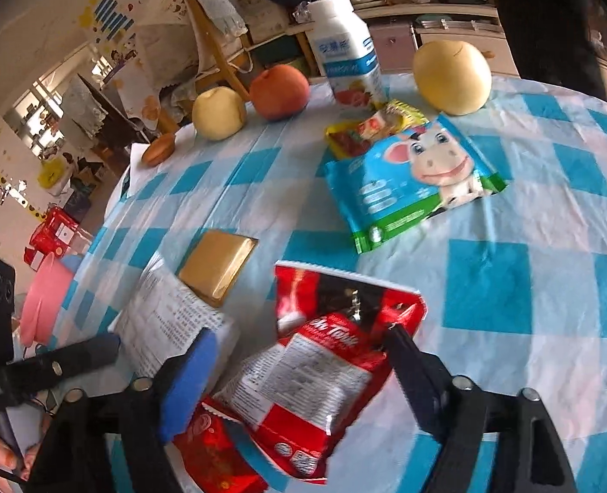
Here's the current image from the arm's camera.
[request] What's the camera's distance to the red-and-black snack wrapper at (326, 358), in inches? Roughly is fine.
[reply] 5 inches
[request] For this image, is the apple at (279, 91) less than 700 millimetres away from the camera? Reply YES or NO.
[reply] YES
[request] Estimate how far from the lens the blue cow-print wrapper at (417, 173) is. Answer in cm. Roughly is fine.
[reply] 15 centimetres
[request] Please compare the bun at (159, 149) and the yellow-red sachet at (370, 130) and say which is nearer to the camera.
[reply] the yellow-red sachet
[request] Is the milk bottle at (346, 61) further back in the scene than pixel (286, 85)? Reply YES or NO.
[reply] NO
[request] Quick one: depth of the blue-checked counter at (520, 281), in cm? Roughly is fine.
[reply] 11 centimetres
